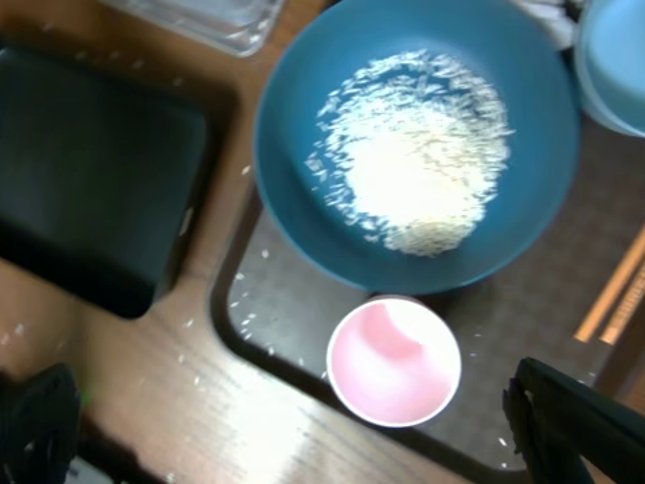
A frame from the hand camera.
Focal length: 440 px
[request] Which side edge of the image is the dark-blue bowl @ 480,31 not close to, right or left?
[reply] left
[request] Would a small pan to the right move the black tray @ 62,174 closer to the edge of the picture?
[reply] yes
[request] Suppose the black tray @ 62,174 gets flicked horizontally so it crosses the whole picture before leaving. Does it go left or right?
[reply] right
